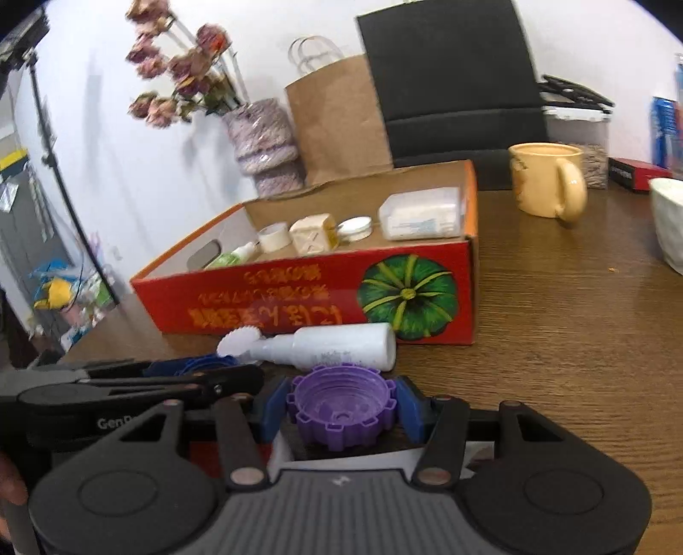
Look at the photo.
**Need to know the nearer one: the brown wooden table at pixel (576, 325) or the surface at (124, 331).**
the brown wooden table at pixel (576, 325)

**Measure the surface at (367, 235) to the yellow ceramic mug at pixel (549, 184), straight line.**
roughly 22.6 cm

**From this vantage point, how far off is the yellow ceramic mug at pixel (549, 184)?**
roughly 27.7 cm

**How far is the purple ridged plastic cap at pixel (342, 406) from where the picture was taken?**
roughly 13.6 cm

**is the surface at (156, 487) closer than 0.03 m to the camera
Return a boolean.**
false

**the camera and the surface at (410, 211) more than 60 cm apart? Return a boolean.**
false

